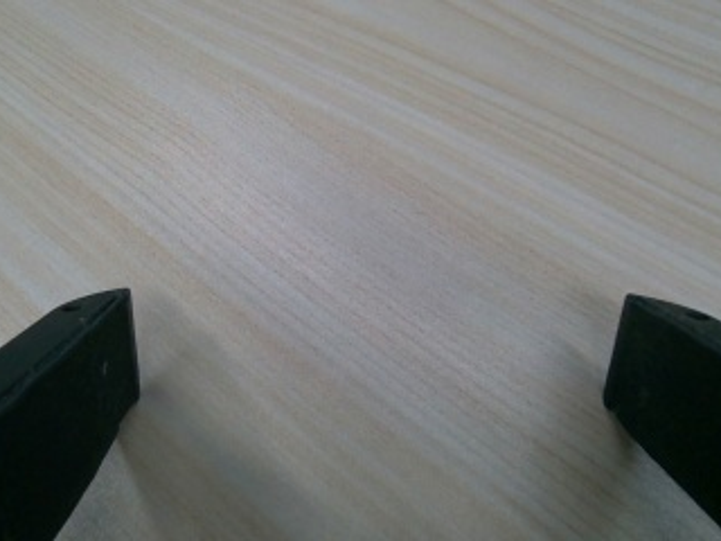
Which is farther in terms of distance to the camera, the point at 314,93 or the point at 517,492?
the point at 314,93

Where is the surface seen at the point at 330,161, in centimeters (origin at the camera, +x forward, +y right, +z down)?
(12.3, -0.8, -2.7)

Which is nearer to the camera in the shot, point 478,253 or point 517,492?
point 517,492

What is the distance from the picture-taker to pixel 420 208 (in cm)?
11.9

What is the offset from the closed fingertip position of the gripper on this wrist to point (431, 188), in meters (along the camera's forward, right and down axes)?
(0.009, 0.017, -0.027)

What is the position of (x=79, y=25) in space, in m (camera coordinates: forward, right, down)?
(0.141, -0.085, -0.074)

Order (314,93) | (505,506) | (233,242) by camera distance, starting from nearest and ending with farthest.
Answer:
1. (505,506)
2. (233,242)
3. (314,93)

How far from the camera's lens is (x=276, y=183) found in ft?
0.390

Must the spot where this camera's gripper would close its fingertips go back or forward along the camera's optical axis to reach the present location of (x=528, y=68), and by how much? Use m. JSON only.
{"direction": "forward", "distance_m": 0.030}

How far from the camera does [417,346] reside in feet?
0.338

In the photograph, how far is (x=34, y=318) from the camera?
0.322 ft

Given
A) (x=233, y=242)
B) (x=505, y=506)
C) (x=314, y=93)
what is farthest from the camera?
(x=314, y=93)

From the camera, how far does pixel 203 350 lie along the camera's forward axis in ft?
0.325

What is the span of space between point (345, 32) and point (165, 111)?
5.8 centimetres

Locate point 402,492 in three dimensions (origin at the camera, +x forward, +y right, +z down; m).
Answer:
(0.090, 0.007, 0.041)

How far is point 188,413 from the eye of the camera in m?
0.093

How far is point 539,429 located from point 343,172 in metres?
0.072

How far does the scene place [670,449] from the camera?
0.252ft

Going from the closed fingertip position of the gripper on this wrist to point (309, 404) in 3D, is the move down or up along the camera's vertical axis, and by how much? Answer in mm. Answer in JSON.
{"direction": "down", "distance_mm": 20}

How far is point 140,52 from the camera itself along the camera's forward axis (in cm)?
13.7

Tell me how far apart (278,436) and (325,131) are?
0.251 feet

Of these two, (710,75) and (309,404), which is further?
(710,75)

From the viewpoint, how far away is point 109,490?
8.6 cm

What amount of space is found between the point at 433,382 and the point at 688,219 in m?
0.075

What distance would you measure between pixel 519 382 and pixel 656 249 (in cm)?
4.9

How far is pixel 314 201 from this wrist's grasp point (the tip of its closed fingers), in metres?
0.026

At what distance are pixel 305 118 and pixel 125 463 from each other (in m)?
0.092
